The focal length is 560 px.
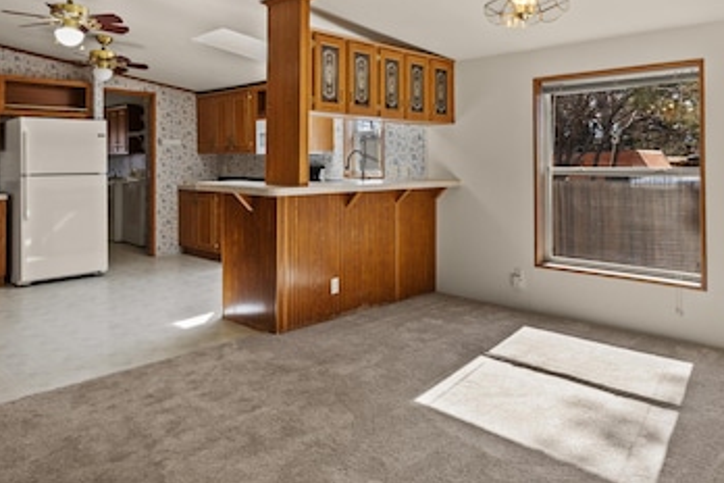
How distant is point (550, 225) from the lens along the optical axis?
4.62m

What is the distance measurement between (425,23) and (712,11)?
189 centimetres

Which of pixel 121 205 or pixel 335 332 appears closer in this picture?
pixel 335 332

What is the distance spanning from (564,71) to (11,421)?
4147 mm

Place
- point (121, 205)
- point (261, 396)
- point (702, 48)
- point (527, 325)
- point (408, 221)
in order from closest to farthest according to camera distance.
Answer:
point (261, 396) < point (702, 48) < point (527, 325) < point (408, 221) < point (121, 205)

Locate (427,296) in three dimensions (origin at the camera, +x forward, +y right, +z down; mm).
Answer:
(5165, 598, 466)

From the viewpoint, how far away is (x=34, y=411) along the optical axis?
2.84m

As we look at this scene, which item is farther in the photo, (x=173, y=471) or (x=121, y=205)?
(x=121, y=205)

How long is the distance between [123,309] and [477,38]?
12.1 ft

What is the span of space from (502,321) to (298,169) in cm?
193

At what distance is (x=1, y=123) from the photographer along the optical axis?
237 inches

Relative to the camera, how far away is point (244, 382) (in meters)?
3.20

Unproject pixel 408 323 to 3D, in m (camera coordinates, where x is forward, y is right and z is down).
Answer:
(4.30, 0.35, 0.59)

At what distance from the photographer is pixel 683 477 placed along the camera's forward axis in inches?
89.6

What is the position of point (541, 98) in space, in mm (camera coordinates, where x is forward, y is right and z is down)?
(4461, 1485, -1186)

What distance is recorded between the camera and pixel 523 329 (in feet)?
13.6

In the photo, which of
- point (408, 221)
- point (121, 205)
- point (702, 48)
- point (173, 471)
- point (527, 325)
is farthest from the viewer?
point (121, 205)

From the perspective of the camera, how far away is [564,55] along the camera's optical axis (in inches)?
166

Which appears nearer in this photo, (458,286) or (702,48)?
(702,48)

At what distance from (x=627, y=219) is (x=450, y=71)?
1973 mm

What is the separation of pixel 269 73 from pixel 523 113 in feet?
6.91

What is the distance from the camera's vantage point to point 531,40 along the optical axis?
4192 millimetres

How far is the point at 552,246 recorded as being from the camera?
4.65 metres
